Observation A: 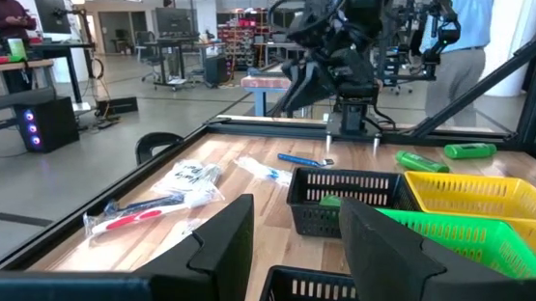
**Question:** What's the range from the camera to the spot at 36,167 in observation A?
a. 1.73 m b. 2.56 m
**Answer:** b. 2.56 m

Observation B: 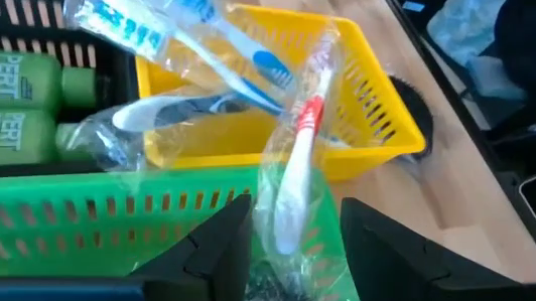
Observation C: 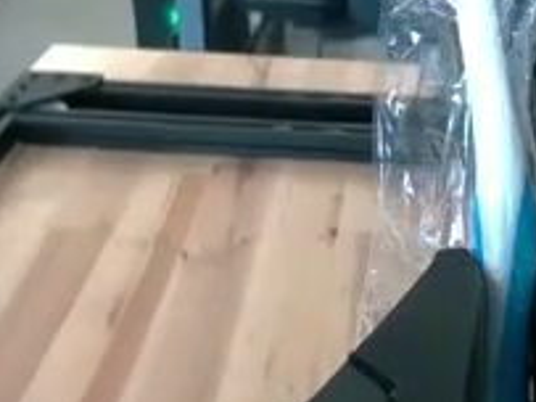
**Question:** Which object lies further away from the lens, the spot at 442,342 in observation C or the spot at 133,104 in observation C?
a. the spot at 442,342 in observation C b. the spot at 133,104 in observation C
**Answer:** b. the spot at 133,104 in observation C

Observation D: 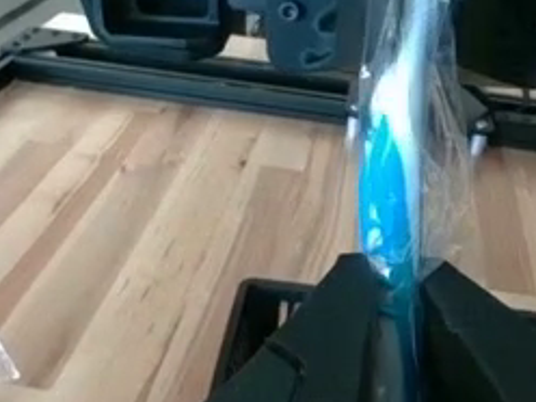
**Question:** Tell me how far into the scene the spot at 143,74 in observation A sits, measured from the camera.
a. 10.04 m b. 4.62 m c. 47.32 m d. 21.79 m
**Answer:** b. 4.62 m

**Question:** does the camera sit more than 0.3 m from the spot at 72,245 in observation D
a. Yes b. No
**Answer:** a. Yes

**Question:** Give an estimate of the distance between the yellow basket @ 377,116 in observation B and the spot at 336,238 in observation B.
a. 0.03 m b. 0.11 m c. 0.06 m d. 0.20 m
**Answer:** b. 0.11 m

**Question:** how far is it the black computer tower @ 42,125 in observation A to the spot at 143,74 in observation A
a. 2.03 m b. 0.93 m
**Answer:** a. 2.03 m

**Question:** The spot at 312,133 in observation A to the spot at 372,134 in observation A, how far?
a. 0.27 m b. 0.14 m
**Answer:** b. 0.14 m

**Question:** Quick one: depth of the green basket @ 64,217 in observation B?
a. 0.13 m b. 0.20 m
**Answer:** a. 0.13 m

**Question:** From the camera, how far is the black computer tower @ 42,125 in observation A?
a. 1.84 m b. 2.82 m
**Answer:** b. 2.82 m

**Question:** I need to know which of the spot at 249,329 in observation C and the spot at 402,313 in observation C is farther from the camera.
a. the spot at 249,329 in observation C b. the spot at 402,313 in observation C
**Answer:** a. the spot at 249,329 in observation C

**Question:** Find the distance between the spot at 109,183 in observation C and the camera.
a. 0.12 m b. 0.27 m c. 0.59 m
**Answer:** c. 0.59 m

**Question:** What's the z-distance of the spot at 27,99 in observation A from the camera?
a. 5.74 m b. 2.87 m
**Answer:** b. 2.87 m

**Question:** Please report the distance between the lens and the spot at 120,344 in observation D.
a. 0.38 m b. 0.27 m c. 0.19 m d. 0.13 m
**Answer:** a. 0.38 m

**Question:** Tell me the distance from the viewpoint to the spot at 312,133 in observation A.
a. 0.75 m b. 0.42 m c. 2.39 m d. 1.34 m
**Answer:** a. 0.75 m

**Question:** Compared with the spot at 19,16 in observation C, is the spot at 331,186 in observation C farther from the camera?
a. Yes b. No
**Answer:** b. No

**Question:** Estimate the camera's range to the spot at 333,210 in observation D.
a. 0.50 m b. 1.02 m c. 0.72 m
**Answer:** a. 0.50 m

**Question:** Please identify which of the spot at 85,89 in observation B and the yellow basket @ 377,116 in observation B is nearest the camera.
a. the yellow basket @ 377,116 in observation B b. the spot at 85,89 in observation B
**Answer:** b. the spot at 85,89 in observation B

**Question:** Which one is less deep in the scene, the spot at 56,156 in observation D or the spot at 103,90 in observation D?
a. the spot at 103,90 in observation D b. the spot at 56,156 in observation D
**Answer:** b. the spot at 56,156 in observation D

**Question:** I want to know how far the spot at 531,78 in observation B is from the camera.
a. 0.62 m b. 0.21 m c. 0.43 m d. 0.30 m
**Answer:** a. 0.62 m

